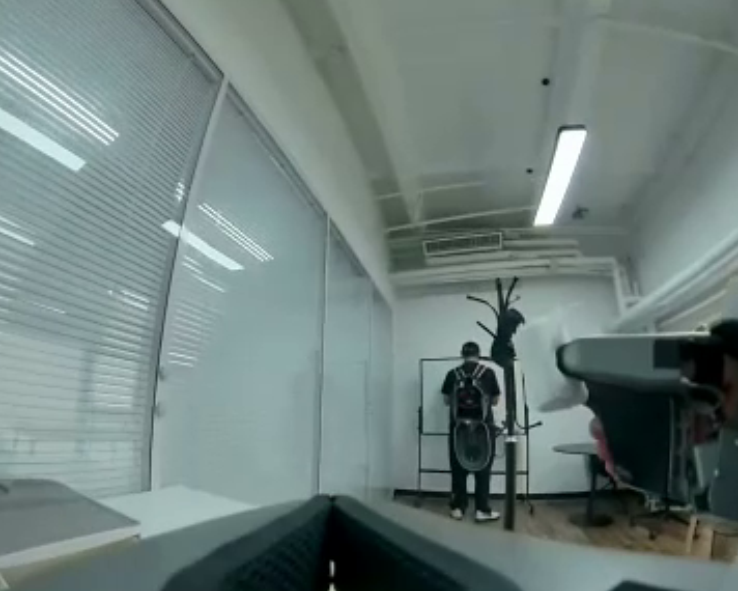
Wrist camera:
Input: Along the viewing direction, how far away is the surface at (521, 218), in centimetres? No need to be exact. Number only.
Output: 356
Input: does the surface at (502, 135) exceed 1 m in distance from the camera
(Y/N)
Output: Y
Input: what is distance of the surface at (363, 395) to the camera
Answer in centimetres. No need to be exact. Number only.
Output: 241
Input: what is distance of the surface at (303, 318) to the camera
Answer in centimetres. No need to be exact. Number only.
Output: 156
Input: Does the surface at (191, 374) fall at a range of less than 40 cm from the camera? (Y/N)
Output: N
